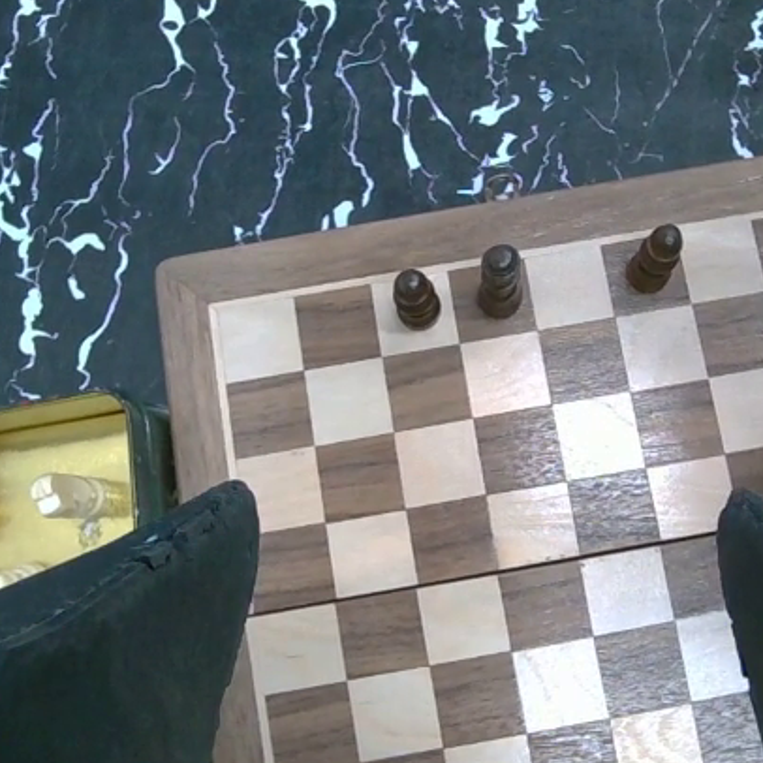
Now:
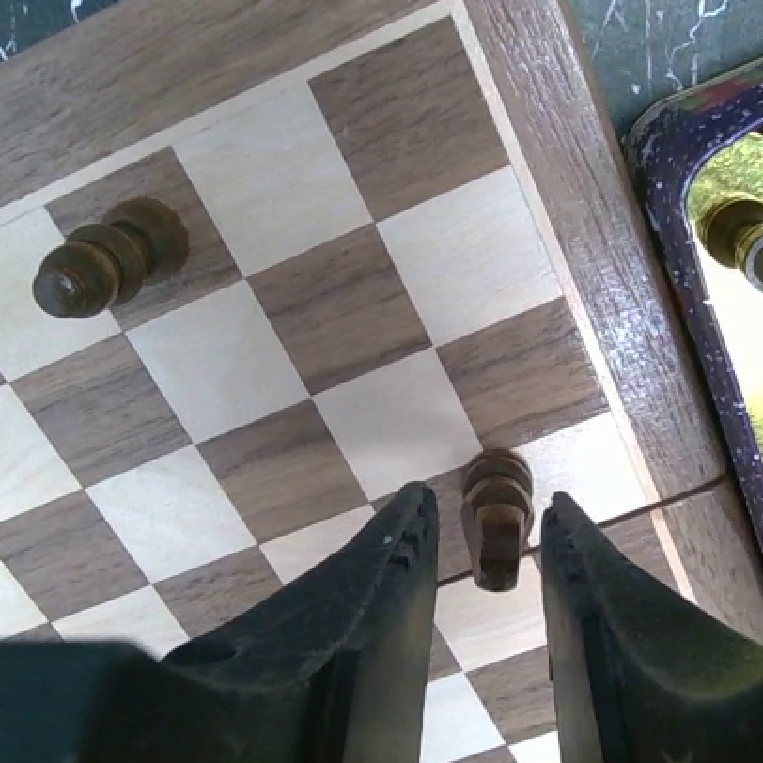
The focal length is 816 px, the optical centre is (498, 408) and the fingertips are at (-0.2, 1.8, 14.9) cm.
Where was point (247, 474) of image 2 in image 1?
[657, 418]
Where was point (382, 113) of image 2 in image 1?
out of view
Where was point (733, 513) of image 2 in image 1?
out of view
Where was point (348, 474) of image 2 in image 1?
[717, 432]
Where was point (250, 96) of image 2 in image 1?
[721, 221]
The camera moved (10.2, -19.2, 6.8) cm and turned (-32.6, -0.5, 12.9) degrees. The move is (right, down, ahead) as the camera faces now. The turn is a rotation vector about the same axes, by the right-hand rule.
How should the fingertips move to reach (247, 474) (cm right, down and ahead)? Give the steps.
Same point in image 1: (657, 418)
Lens distortion: small
Corrected for the turn = (657, 418) rotated by (32.6, 0.5, -12.9) degrees = (633, -144)
Parallax in y = -144 − 474 = -618 px
Pixels from centre = -144 − 408 = -552 px
Depth = (focal length × move down − pixels from centre × move ahead) / parallax = (816 × (-19.2) − (-552) × 6.8) / (-618) = (-15667.2 − (-3753.6)) / (-618) = -11913.6 / (-618) = 19.3 cm
Right of the camera = (x − centre x) × depth / focal length = (247 − 498) × 19.3 / 816 = -5.9 cm
Down from the camera = (y − centre y) × depth / focal length = (474 − 408) × 19.3 / 816 = 1.6 cm
Offset = (right, down, depth) − fingertips = (-5.9, 1.6, 19.3) − (-0.2, 1.8, 14.9) = (-5.7, -0.2, 4.4) cm
Between the fingers? no
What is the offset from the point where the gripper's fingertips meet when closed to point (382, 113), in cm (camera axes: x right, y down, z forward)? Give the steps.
Same point in image 1: out of view, so can't triangulate
Depth by eye ≈ 16.0 cm
Right of the camera = (x − centre x) × depth / focal length = (382 − 498) × 16.0 / 816 = -2.3 cm
Down from the camera = (y − centre y) × depth / focal length = (113 − 408) × 16.0 / 816 = -5.8 cm
Offset = (right, down, depth) − fingertips = (-2.3, -5.8, 16.0) − (-0.2, 1.8, 14.9) = (-2.1, -7.6, 1.1) cm
Between the fingers? no
